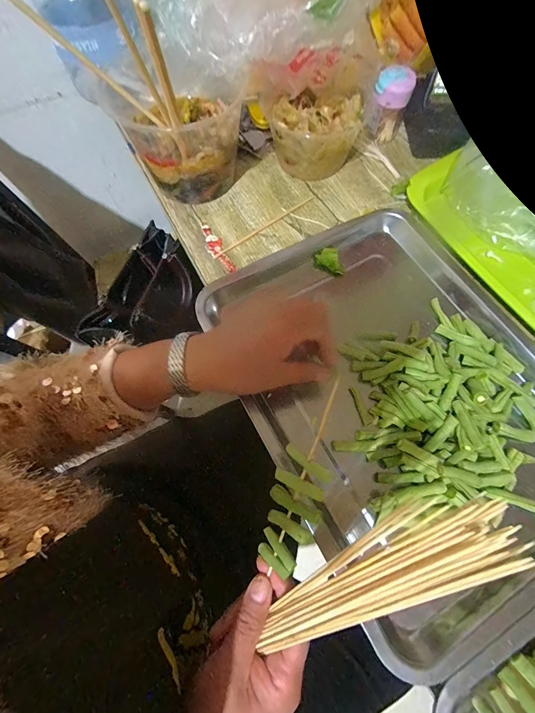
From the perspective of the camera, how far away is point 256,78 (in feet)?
1.276

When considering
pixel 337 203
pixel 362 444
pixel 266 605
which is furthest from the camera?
pixel 337 203

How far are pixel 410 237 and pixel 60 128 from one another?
2.296 ft

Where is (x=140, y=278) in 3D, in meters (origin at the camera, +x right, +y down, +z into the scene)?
(-0.228, -0.140, 0.533)

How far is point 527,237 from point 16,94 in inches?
32.44

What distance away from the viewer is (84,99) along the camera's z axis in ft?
1.779

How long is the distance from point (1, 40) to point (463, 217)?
695 millimetres

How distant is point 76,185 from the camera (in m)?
0.728

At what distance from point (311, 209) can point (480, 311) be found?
0.810 ft

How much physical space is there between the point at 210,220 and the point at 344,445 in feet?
1.076

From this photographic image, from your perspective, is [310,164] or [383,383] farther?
[310,164]

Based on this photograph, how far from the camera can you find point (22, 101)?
20.84 inches

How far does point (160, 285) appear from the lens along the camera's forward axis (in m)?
0.516

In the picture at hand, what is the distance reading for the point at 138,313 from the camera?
0.494 m

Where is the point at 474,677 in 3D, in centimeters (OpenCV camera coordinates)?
(15.0, 23.3, 21.5)

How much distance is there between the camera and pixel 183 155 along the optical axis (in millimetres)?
338

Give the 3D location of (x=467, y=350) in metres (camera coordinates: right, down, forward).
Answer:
(0.209, -0.006, 0.310)

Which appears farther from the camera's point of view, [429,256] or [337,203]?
[337,203]

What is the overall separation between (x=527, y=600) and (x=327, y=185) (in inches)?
19.17

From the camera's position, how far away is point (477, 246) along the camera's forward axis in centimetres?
36.5

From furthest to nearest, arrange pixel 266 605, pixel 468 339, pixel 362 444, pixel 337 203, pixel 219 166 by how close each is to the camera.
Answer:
1. pixel 337 203
2. pixel 219 166
3. pixel 468 339
4. pixel 362 444
5. pixel 266 605

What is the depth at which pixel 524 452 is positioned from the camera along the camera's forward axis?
282 millimetres

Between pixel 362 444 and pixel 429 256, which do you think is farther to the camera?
pixel 429 256
